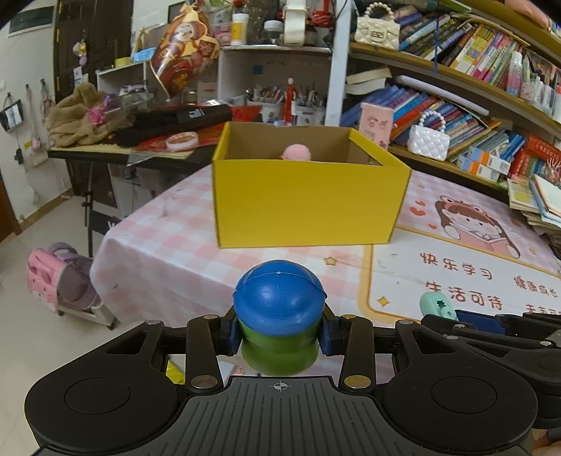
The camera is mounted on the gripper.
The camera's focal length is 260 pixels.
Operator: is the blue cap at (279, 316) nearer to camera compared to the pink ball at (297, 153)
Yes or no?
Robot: yes
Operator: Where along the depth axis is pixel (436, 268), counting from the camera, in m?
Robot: That's 0.325 metres.
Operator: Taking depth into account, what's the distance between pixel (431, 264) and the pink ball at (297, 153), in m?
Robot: Best guess: 0.276 metres.
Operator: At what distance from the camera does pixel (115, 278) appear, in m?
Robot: Roughly 0.374 metres.
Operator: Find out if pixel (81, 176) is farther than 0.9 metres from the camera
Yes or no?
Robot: yes
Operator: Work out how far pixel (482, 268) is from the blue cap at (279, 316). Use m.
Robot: Around 0.400 metres.
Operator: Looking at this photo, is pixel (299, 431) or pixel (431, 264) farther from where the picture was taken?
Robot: Pixel (431, 264), by depth.
